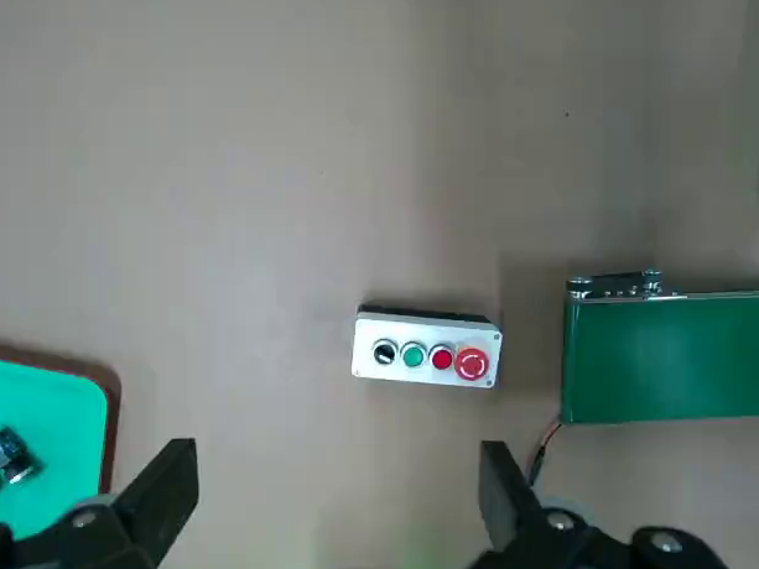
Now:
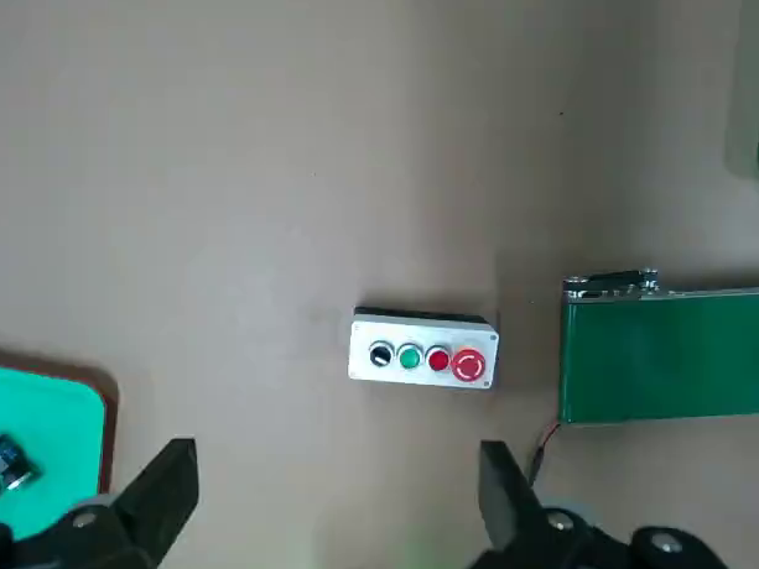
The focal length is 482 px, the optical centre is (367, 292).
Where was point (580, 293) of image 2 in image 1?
[583, 294]
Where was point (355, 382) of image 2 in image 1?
[358, 380]
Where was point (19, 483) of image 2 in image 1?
[20, 477]
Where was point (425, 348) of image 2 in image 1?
[428, 346]
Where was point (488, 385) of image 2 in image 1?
[491, 384]
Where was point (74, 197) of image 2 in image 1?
[79, 192]
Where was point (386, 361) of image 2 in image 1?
[390, 359]
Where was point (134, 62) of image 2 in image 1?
[140, 57]
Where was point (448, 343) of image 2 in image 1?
[452, 342]
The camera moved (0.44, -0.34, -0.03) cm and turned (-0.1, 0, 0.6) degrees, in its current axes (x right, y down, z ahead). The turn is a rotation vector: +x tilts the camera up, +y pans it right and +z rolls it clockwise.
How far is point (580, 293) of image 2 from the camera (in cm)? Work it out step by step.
Match in image 1: (583, 294)
Lens distortion: small
Corrected for the turn = (583, 294) rotated by (0.1, 0, -0.6) degrees = (583, 291)
Shift in x = 583 − 580 = 3 px, too small to triangulate
Estimated depth ≈ 54.9 cm
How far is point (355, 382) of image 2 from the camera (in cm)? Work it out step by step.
Match in image 1: (358, 380)
Lens distortion: small
Corrected for the turn = (358, 380) rotated by (0.1, 0, -0.6) degrees = (359, 379)
Shift in x = 359 − 355 = 4 px, too small to triangulate
Estimated depth ≈ 63.7 cm
